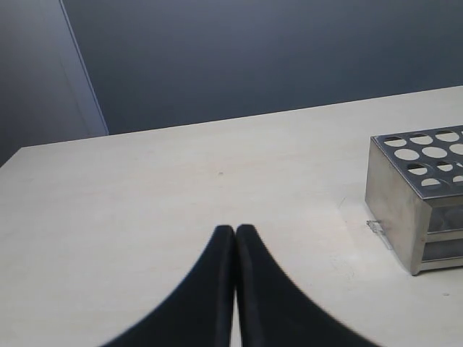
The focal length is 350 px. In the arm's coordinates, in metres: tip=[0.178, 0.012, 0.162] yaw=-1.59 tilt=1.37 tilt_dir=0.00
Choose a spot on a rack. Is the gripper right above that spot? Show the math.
Rack: pixel (419, 196)
Going straight down, the gripper lands: below the image
Offset right in the image ≈ 0.147 m
Offset up in the image ≈ 0.156 m
Image right, in the arm's axes = (cos(yaw), sin(yaw)) = (cos(-1.59), sin(-1.59)) = (-0.019, -1.000)
Image up, in the arm's axes = (-sin(yaw), cos(yaw)) = (1.000, -0.019)
Move = offset right × image right + offset up × image up = 0.147 × (-0.019, -1.000) + 0.156 × (1.000, -0.019) = (0.153, -0.150) m
New position = tip + move = (0.178, 0.012) + (0.153, -0.150) = (0.331, -0.138) m
Length of the move = √(0.153² + (-0.150)²) = 0.214 m
Lined up (within 0.02 m)? 0.214 ≥ 0.02, so no
